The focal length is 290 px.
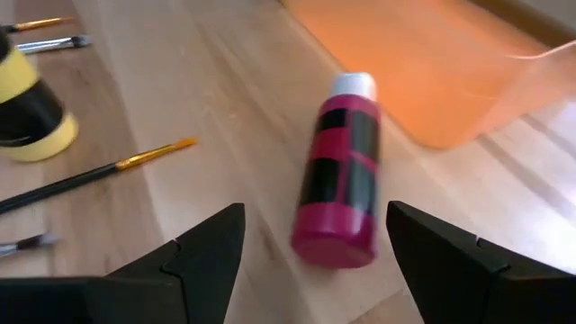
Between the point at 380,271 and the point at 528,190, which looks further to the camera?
the point at 528,190

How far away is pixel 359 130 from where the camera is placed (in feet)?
0.407

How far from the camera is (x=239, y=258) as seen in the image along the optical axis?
0.316ft

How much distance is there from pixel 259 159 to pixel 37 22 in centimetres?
21.0

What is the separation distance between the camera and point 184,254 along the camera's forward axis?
6.5 centimetres

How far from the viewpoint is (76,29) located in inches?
8.65

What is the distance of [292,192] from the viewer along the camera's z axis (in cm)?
14.6

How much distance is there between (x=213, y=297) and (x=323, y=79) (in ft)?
0.527

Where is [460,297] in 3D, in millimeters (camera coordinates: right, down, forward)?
(39, 32, 68)

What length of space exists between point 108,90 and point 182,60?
0.051 metres

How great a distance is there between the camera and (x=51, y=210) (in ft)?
0.436

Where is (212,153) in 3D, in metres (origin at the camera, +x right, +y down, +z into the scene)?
(-0.044, -0.004, 0.157)

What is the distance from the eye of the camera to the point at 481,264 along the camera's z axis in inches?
2.41

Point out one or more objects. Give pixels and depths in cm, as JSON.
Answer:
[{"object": "magenta bottle", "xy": [341, 181], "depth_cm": 10.9}]

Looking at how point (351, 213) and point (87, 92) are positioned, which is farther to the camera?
point (87, 92)

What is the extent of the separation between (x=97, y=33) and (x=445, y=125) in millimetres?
249

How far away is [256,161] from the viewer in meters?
0.156
